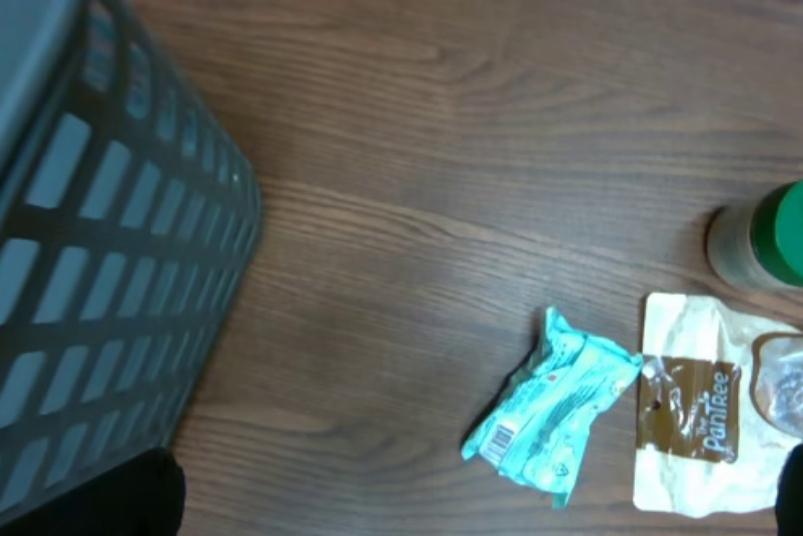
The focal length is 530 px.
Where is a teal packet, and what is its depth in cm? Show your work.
Location: (578, 373)
Edges: (513, 479), (591, 335)
Size in pixels = √((591 − 513)² + (479 − 335)²) = 164 px
Real size ≈ 11.3 cm
Depth = focal length × real size ÷ size in pixels = 530 × 11.3 ÷ 164 = 36.5 cm
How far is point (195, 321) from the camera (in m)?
0.291
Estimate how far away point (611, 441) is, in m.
0.383
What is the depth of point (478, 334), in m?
0.382
